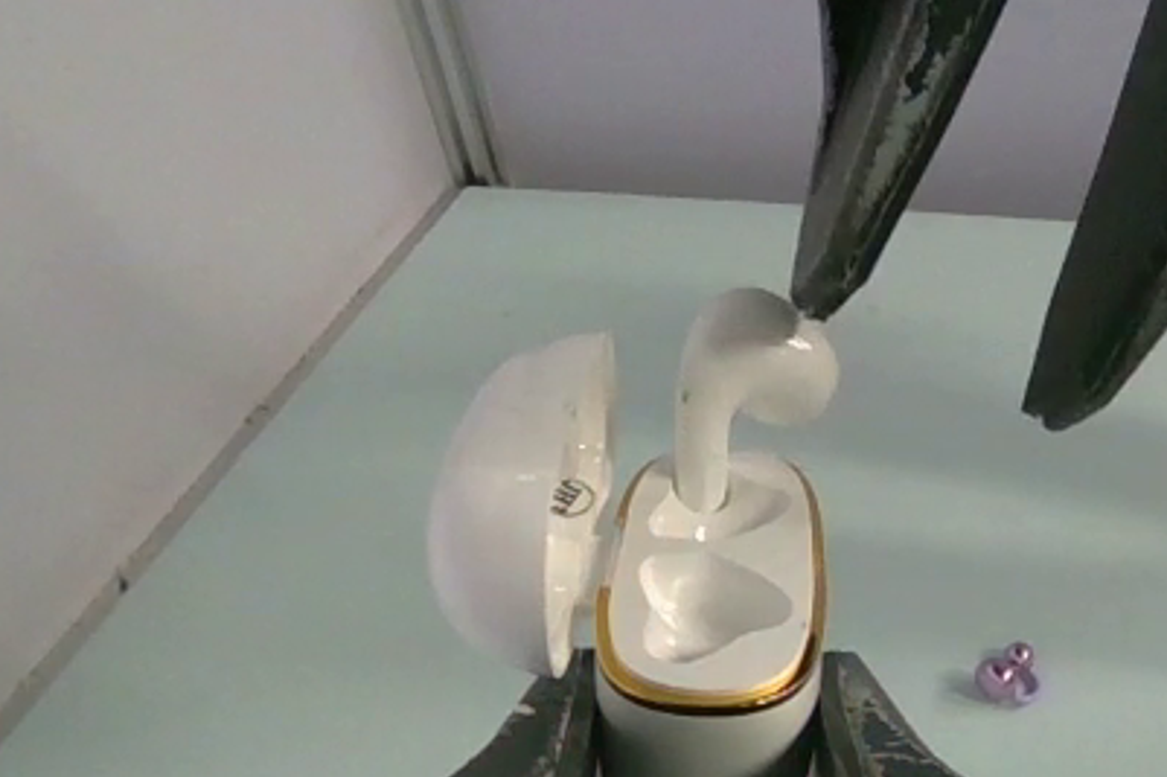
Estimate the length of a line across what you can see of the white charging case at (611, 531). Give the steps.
True size ~ 5.4 cm
Opposite edges: (489, 378), (804, 771)
Size in pixels = sqrt((804 - 489)**2 + (771 - 378)**2) = 504 px
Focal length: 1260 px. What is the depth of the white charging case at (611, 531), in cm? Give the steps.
Depth = focal length * true size / size in pixels = 1260 * 5.4 / 504 = 13.5 cm
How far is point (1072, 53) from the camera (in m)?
0.752
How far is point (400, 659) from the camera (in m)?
0.595
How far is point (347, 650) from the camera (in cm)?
60.4
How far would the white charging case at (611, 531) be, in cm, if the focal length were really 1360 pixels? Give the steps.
Depth = focal length * true size / size in pixels = 1360 * 5.4 / 504 = 14.6 cm
